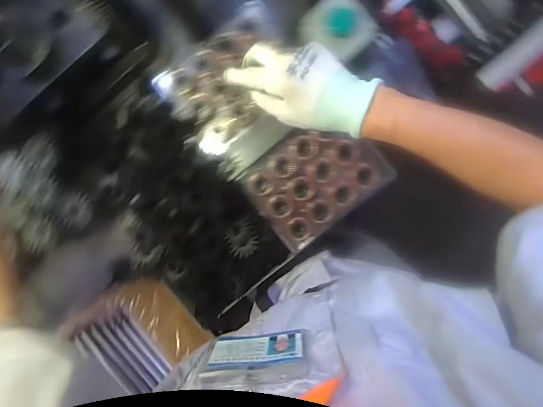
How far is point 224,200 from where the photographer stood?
0.567 m

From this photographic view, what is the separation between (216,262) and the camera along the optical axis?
604 mm

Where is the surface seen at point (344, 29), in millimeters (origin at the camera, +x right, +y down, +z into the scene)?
(99, -237, 497)

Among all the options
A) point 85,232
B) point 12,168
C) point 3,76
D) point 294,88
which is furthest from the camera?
point 85,232

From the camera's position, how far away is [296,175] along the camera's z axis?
58.4 cm

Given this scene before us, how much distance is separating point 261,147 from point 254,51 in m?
0.211

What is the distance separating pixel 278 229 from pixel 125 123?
283 mm

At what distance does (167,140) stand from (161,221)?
4.84 inches

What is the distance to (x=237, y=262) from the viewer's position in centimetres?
60.7

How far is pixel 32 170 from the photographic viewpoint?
0.538 meters

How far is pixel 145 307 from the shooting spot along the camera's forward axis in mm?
622

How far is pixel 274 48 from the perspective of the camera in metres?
0.379

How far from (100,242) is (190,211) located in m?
0.186

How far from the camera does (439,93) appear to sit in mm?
904

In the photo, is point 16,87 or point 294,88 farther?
point 16,87

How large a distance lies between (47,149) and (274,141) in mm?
341

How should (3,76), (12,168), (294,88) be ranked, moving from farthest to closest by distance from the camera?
(12,168) > (3,76) > (294,88)

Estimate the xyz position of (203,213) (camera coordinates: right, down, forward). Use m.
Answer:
(-0.105, 0.016, 0.561)

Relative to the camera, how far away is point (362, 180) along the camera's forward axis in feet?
1.907

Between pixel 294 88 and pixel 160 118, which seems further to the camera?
pixel 160 118

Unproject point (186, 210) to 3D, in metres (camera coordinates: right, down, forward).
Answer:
(-0.129, 0.010, 0.555)

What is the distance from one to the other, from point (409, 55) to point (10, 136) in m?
0.871

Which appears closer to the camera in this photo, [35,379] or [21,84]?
[35,379]
